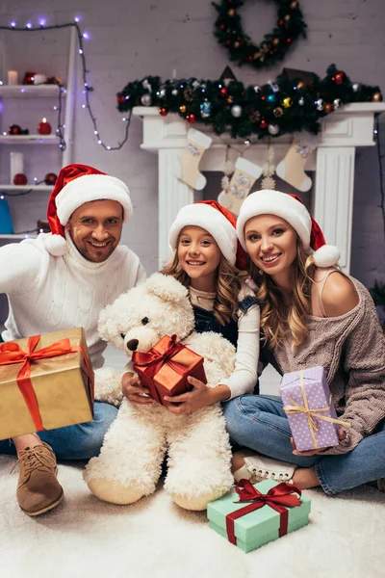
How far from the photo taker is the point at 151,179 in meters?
3.97

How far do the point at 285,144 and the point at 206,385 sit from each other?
229 centimetres

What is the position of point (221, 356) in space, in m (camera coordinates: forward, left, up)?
(1.73, -0.09, -0.22)

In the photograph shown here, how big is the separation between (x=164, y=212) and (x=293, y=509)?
248 centimetres

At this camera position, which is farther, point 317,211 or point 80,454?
point 317,211

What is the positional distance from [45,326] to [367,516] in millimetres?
1177

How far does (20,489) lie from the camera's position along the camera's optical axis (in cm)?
151

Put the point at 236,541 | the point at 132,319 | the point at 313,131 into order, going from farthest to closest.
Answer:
the point at 313,131
the point at 132,319
the point at 236,541

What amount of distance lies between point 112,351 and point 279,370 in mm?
1966

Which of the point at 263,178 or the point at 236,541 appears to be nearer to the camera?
the point at 236,541

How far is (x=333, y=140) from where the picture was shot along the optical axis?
3.38 meters

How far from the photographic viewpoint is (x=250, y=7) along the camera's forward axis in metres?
3.65

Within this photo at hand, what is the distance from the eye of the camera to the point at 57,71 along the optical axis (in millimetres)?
3908

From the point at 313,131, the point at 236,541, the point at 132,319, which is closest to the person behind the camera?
the point at 236,541

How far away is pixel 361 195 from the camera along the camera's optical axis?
3.83m

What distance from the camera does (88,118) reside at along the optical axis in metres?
3.93

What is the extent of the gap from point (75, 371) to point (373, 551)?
871mm

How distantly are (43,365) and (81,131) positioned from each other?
2914mm

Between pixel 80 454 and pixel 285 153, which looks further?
pixel 285 153

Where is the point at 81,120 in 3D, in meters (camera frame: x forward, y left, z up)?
(3.93, 0.81, 1.22)

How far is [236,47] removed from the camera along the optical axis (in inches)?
143

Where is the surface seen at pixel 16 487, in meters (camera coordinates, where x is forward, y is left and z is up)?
(1.60, 0.52, -0.59)

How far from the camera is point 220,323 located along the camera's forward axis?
181 cm
